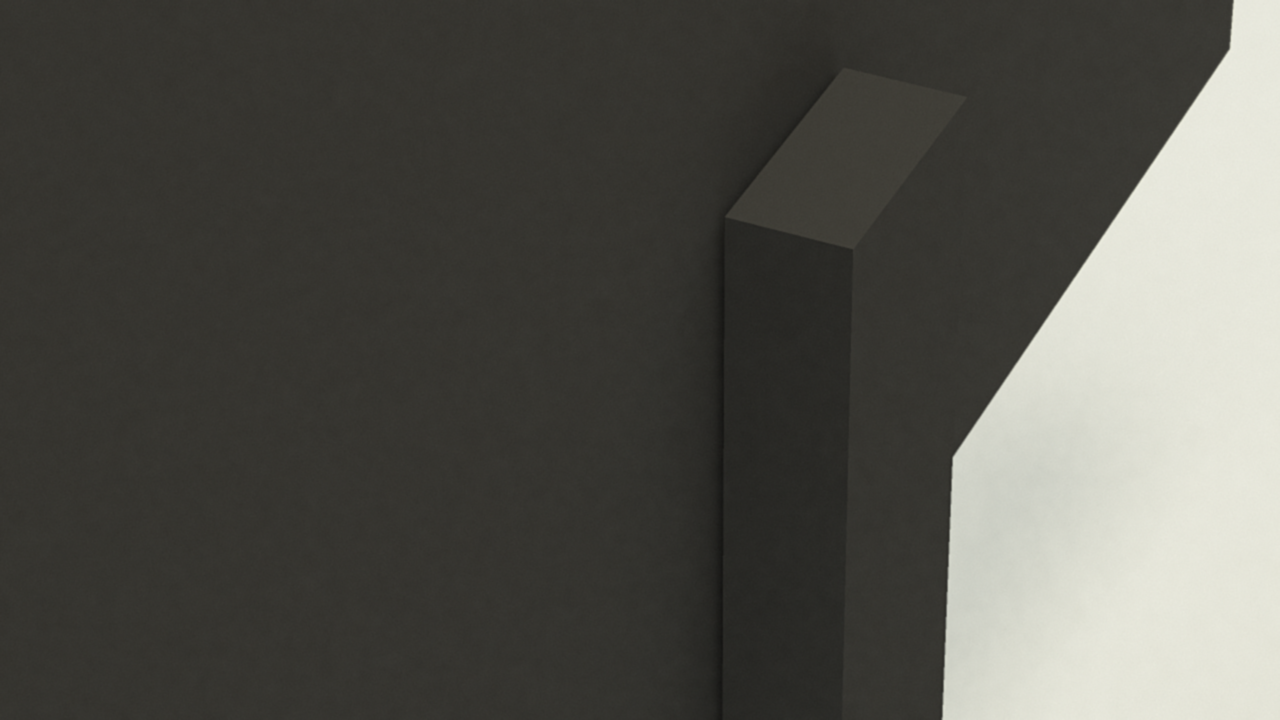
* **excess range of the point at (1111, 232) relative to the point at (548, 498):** 0.535 m.
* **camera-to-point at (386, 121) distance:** 0.713 m.
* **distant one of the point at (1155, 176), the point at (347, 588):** The point at (1155, 176).
